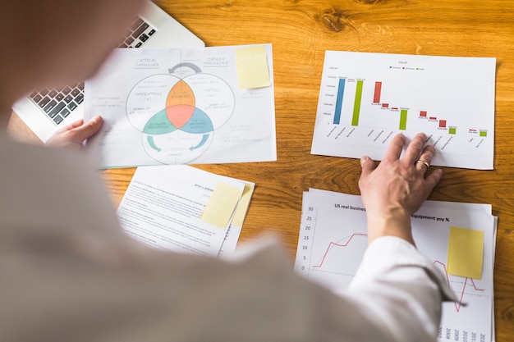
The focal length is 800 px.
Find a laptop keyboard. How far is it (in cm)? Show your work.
Location: (75, 92)
Endpoints: (43, 113), (150, 26)
Size in the image = sqrt((150 - 43)**2 + (113 - 26)**2) = 138 px
Real size ~ 24.5 cm
Depth = focal length * real size / size in the image = 800 * 24.5 / 138 = 142.0 cm
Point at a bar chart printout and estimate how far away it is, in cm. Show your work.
Location: (406, 107)
Endpoints: (319, 102), (493, 110)
Size in the image = sqrt((493 - 319)**2 + (110 - 102)**2) = 174 px
Real size ~ 28.9 cm
Depth = focal length * real size / size in the image = 800 * 28.9 / 174 = 132.9 cm
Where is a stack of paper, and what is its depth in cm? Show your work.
Location: (185, 209)
Endpoints: (121, 202), (245, 214)
Size in the image = sqrt((245 - 121)**2 + (214 - 202)**2) = 125 px
Real size ~ 20.6 cm
Depth = focal length * real size / size in the image = 800 * 20.6 / 125 = 131.8 cm
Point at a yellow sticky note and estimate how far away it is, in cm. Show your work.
Location: (465, 253)
Endpoints: (464, 228), (466, 276)
Size in the image = sqrt((466 - 464)**2 + (276 - 228)**2) = 48 px
Real size ~ 7.4 cm
Depth = focal length * real size / size in the image = 800 * 7.4 / 48 = 123.3 cm
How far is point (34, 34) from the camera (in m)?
0.811
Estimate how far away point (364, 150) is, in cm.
131.5
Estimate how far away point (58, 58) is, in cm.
83.4
